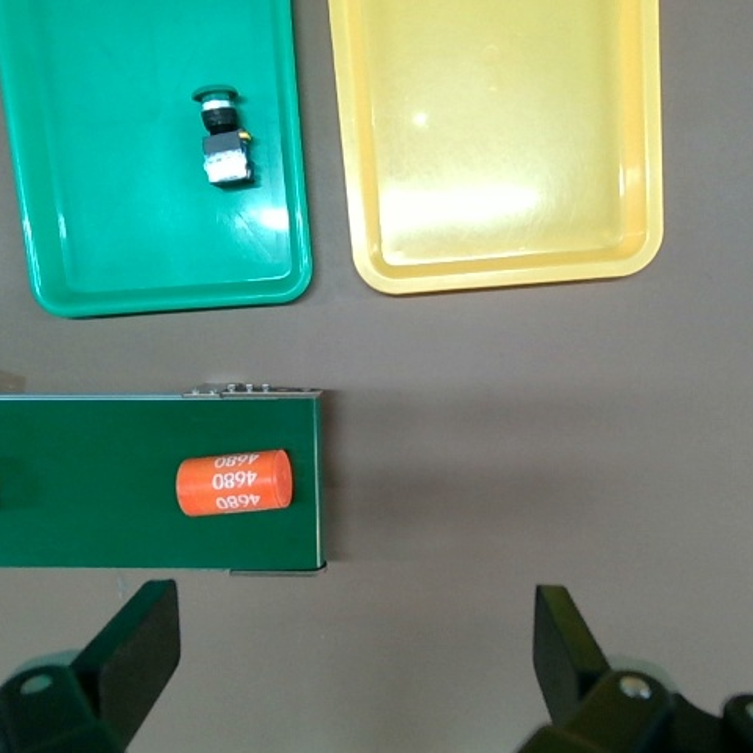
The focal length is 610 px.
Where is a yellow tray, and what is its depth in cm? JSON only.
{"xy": [501, 121], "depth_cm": 52.7}
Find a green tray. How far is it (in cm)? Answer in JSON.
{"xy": [127, 231], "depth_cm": 55.1}
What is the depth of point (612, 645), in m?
0.590
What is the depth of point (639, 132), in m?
0.511
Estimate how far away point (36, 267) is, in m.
0.536
